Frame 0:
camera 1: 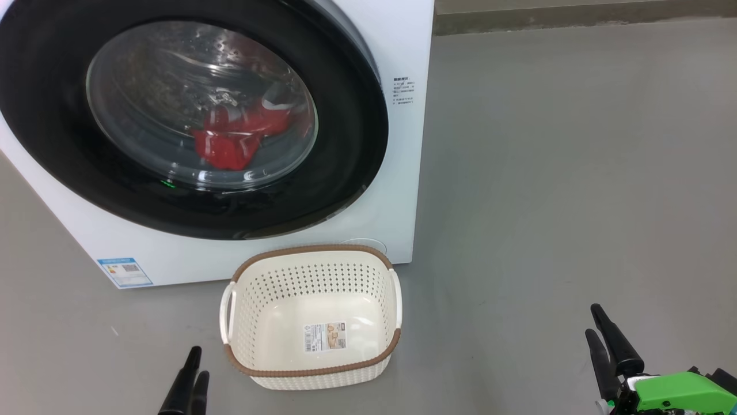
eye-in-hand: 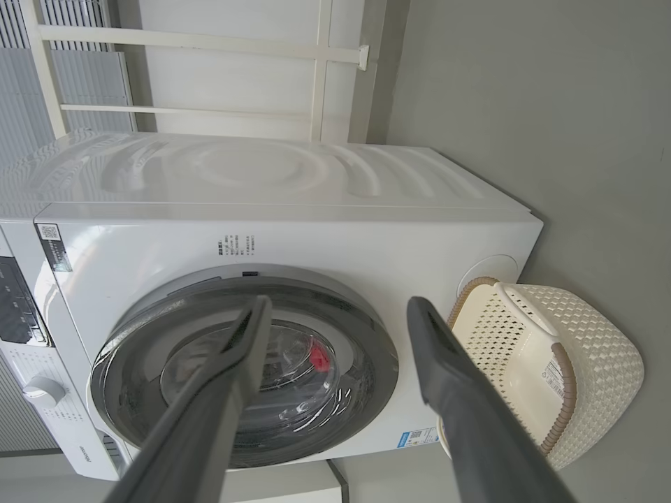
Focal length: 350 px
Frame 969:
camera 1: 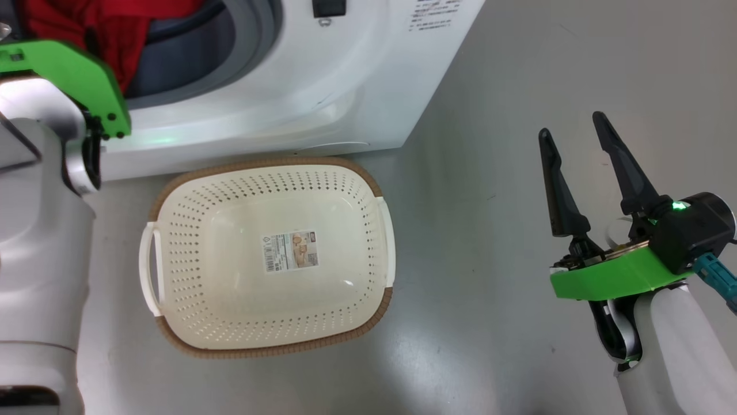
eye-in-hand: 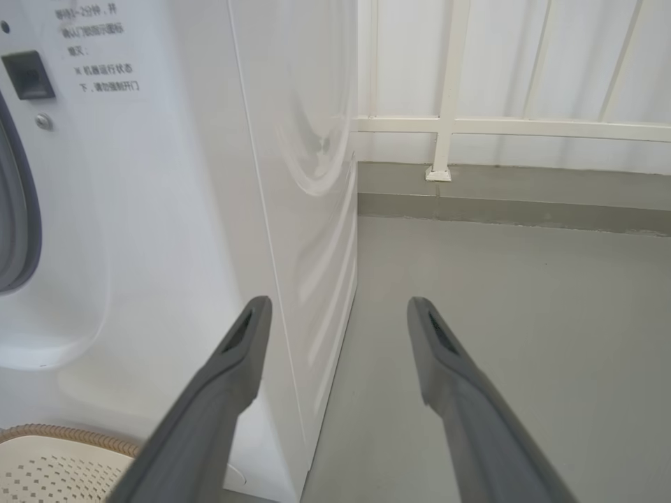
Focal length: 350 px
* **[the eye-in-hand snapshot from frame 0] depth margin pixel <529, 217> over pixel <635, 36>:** 12.7 cm
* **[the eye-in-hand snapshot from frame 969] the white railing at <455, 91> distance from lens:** 97.9 cm
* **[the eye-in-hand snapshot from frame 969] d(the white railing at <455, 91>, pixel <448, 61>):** 8.1 cm
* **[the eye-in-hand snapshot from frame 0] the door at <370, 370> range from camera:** 58.7 cm
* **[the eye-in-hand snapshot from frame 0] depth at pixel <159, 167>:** 59.8 cm
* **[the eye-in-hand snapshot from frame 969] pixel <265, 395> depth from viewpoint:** 25.6 cm
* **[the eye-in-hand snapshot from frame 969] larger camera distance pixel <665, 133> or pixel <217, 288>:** pixel <665, 133>
